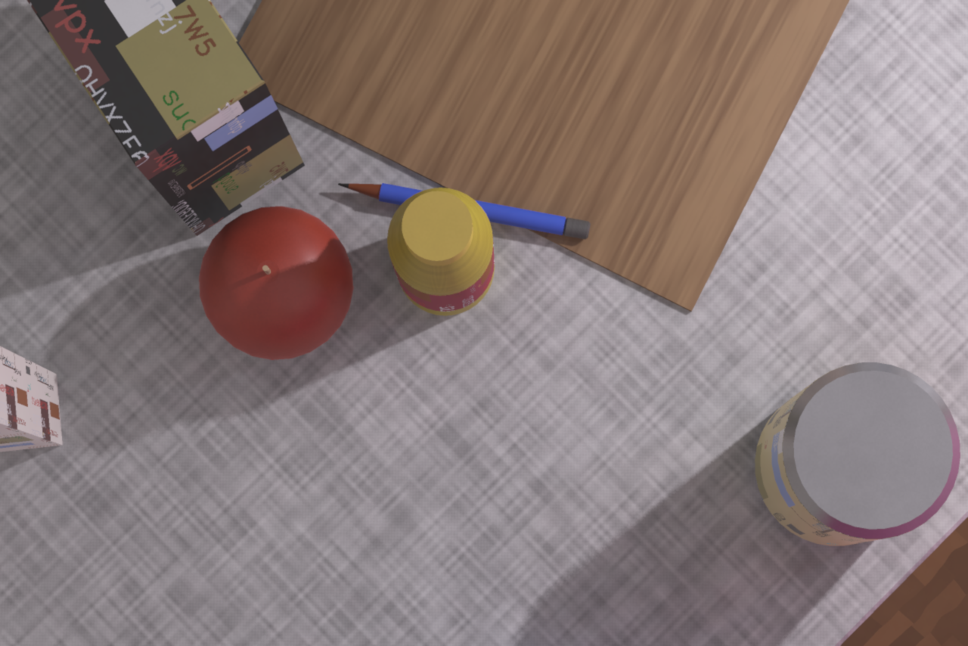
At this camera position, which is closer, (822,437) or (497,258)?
(822,437)

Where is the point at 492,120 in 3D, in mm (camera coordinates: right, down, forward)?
(4, -97, 990)

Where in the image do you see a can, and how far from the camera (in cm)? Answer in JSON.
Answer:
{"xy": [858, 456], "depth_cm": 86.0}

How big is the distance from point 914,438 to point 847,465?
3.0 cm

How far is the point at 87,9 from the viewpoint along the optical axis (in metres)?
0.835

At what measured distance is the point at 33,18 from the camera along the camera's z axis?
3.293ft

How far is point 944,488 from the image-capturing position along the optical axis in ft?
2.815

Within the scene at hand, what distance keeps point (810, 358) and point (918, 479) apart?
0.427 feet

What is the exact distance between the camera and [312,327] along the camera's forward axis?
93.0cm

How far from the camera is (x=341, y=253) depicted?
94.1 centimetres

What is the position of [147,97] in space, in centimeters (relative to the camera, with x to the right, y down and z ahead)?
(-13.5, -9.0, 83.0)

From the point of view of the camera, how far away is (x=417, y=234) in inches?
34.48

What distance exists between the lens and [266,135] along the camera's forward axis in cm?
90.4

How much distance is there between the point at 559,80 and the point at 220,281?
0.194 metres

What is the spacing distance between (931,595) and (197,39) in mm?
1061

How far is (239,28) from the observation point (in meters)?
1.002

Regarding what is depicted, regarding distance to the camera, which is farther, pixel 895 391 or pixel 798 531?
pixel 798 531

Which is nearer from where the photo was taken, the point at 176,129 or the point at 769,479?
the point at 176,129
